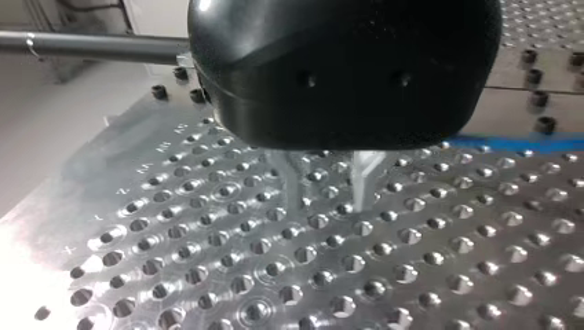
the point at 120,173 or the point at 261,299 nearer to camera point at 261,299
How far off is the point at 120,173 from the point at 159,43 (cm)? 26.6
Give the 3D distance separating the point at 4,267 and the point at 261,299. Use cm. 11.5
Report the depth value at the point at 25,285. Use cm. 17.3
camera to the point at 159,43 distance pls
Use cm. 44.8
